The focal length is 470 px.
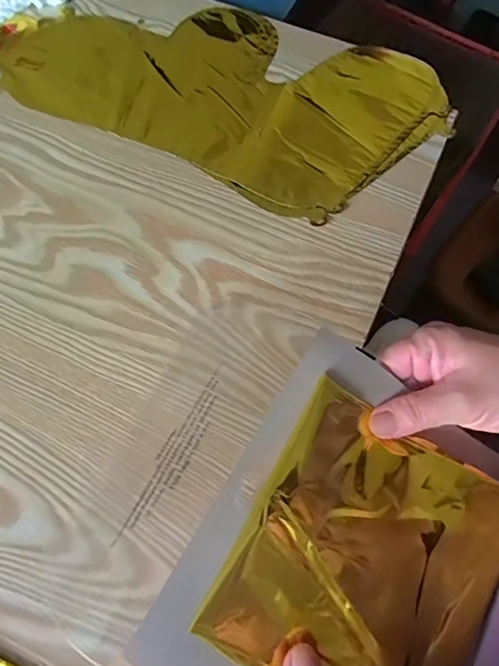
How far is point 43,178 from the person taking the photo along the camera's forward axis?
41.2 centimetres

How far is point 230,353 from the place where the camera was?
35.1 centimetres

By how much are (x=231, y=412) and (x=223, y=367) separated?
0.109 feet

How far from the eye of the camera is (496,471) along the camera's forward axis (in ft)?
0.957

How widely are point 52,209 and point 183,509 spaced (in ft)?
0.873

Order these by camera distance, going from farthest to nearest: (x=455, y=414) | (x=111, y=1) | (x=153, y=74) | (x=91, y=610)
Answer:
1. (x=111, y=1)
2. (x=153, y=74)
3. (x=91, y=610)
4. (x=455, y=414)

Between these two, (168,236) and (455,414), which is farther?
(168,236)

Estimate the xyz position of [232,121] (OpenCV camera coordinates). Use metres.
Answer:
(-0.015, -0.195, 0.423)

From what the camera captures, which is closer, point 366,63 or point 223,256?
point 223,256

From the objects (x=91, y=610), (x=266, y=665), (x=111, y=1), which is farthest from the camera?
(x=111, y=1)

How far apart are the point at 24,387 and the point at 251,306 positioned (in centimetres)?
17.5

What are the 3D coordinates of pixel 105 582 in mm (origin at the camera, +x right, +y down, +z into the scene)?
(-89, 153, 305)

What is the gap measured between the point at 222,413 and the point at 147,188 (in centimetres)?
20.7

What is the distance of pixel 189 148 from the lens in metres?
0.417

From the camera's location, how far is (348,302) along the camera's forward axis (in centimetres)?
36.2

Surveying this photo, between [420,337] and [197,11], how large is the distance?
0.425 meters

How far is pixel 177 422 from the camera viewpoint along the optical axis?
0.336m

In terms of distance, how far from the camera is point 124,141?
0.424 m

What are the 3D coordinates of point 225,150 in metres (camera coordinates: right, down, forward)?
(-0.021, -0.165, 0.414)

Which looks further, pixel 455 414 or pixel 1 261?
pixel 1 261

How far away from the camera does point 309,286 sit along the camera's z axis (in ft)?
1.206

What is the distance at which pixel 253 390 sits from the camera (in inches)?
13.46
